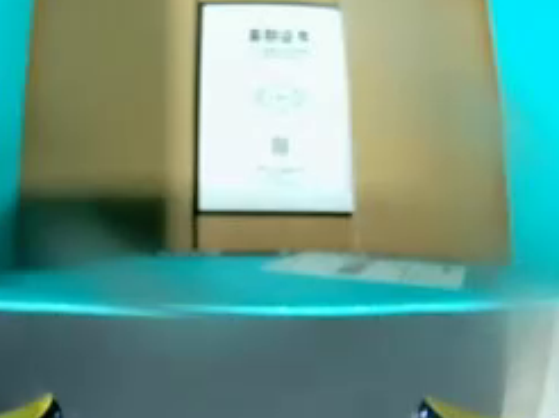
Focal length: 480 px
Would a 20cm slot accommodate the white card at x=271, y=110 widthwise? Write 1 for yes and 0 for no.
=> 1
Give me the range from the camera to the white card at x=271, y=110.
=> In this image, the depth of the white card at x=271, y=110 is roughly 34.6cm.
